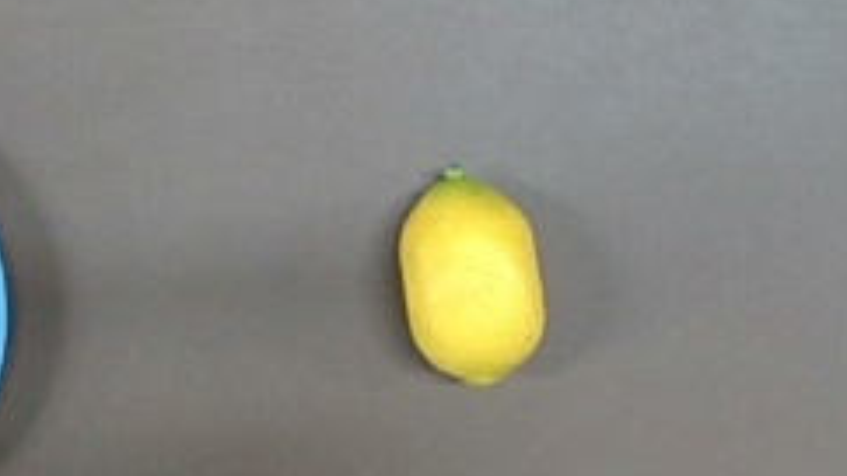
### Length of the lemon?
~9.3cm

### What depth does the camera see the lemon at?
~55.7cm

### open gripper how much for the lemon?
~5.7cm

